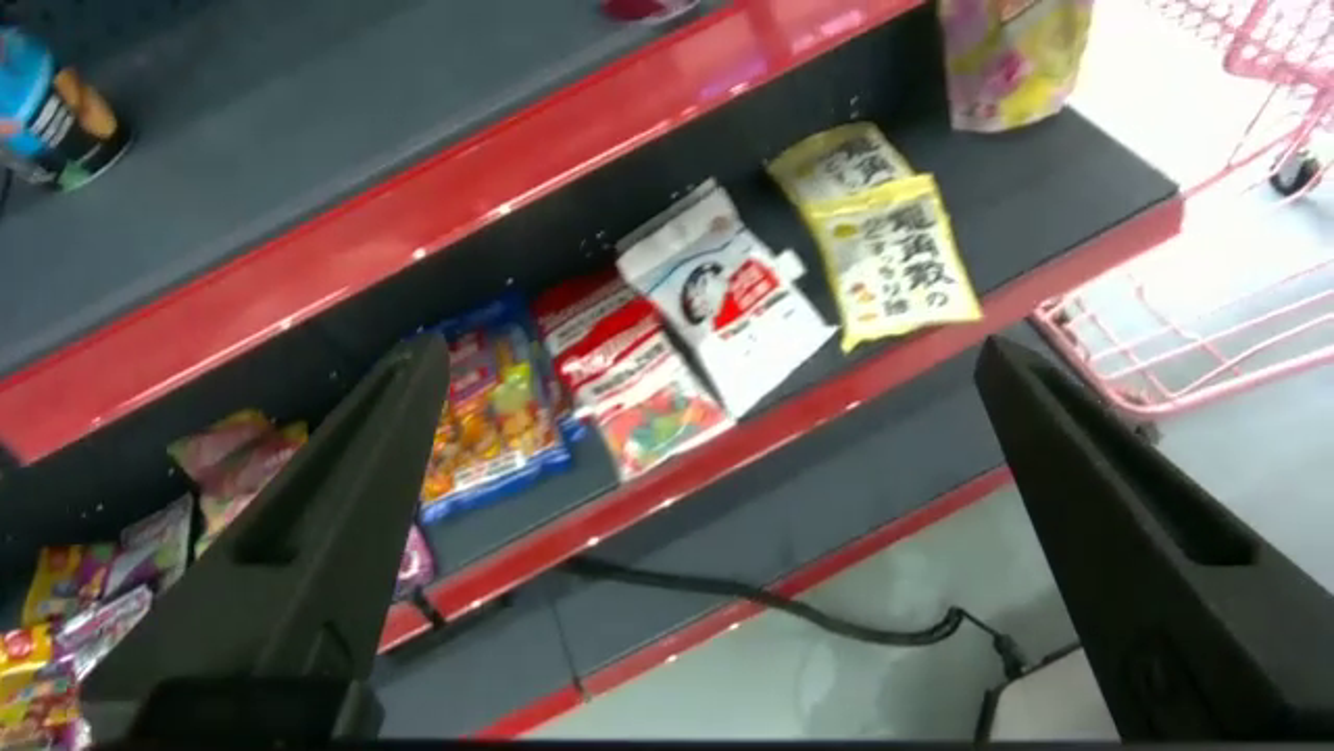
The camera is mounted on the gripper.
Input: how wide would u say the red snack bag at pixel (640, 397) is
1: 113 mm
2: 176 mm
Output: 1
Input: I'd like the distance from the camera to the white packet at pixel (697, 263).
1: 728 mm
2: 1562 mm
3: 7192 mm
4: 3352 mm
Output: 1
Input: So how far away from us is the red snack bag at pixel (640, 397) in this picture?
1: 172 mm
2: 693 mm
3: 345 mm
Output: 2
